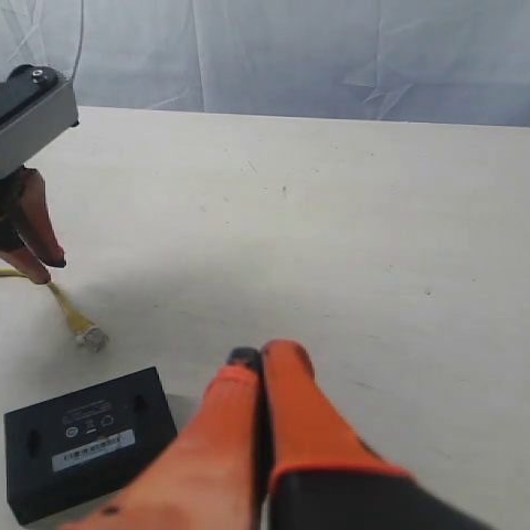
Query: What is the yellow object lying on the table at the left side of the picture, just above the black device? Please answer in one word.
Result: Cable
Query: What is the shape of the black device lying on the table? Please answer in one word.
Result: Rectangular
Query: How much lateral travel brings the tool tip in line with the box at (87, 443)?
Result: 9 cm left or so.
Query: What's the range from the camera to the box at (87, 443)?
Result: 28 cm, roughly.
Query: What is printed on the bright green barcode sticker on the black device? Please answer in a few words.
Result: The barcode sticker is white, not green.
